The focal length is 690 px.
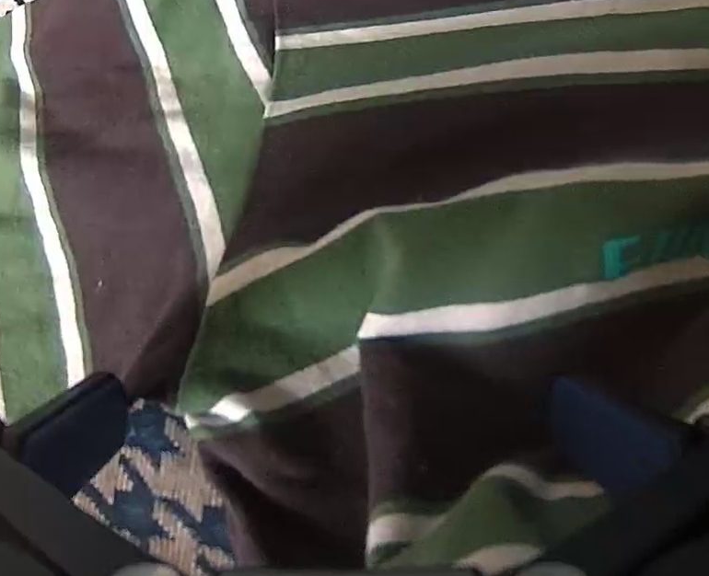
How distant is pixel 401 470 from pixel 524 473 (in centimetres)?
2.7

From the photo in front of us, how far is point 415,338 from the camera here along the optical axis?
0.158 meters

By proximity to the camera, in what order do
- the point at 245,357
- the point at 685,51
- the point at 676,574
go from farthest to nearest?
1. the point at 685,51
2. the point at 245,357
3. the point at 676,574

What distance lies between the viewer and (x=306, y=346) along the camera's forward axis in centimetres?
16.1

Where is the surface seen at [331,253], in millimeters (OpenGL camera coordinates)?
(-6, 8, -164)

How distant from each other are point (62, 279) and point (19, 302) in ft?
0.051

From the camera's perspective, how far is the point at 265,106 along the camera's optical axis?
192 mm

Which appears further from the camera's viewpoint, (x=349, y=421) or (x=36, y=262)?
(x=36, y=262)

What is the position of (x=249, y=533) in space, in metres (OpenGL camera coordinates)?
(-0.023, -0.055, -0.144)

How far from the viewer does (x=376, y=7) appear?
0.652ft

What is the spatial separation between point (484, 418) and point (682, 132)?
0.096 m

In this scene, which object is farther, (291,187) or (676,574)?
(291,187)

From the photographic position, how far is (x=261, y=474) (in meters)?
0.149

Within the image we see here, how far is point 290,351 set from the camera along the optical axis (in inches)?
6.33

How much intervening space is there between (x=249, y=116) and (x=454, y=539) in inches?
5.01

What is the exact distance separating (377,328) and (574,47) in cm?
10.3

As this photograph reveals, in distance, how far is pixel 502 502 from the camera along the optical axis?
141mm

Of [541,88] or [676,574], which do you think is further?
[541,88]

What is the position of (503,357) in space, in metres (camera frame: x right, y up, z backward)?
(0.034, -0.016, -0.154)

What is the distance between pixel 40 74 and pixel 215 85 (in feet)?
0.233

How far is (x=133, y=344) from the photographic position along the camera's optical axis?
17.0 cm

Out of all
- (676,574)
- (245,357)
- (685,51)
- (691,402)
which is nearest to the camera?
(676,574)

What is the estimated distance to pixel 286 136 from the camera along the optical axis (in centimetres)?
18.6
